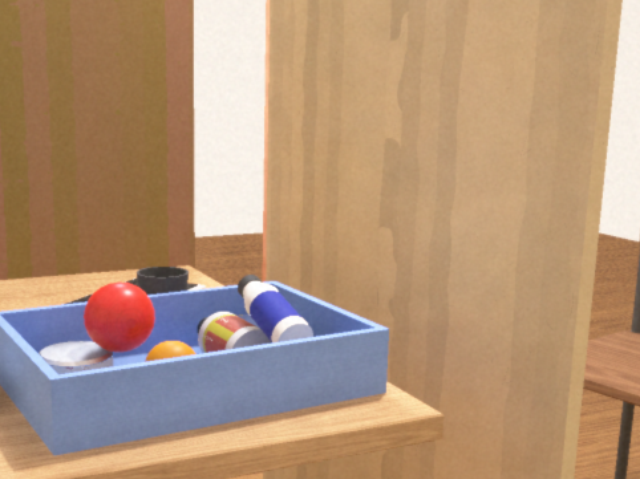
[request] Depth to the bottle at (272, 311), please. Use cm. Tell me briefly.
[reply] From where the picture was taken, the bottle at (272, 311) is about 100.0cm away.
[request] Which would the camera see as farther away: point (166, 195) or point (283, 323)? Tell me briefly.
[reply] When point (166, 195) and point (283, 323) are compared by camera distance, the farther is point (166, 195).
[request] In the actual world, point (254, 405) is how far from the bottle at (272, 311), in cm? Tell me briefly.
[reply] A straight line from point (254, 405) to the bottle at (272, 311) would be 11.8cm long.
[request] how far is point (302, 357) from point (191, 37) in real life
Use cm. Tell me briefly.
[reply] As the crow flies, point (191, 37) to point (302, 357) is 82.4cm.
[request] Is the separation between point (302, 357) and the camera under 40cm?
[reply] no
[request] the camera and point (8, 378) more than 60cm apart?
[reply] yes
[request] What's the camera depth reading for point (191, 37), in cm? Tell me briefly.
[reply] Relative to the camera, point (191, 37) sits at a depth of 159.1cm.
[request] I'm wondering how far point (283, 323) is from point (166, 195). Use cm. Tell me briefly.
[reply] Point (166, 195) and point (283, 323) are 70.1cm apart.
